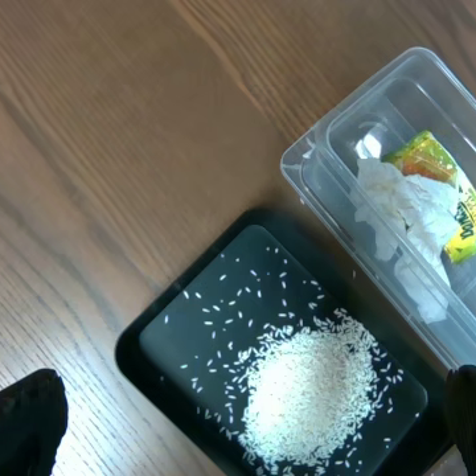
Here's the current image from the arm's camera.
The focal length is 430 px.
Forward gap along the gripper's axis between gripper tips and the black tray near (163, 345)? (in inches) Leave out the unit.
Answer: 9.3
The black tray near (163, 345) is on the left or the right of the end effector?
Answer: left
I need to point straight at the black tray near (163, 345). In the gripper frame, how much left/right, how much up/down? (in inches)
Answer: left 3.2, then down 7.4
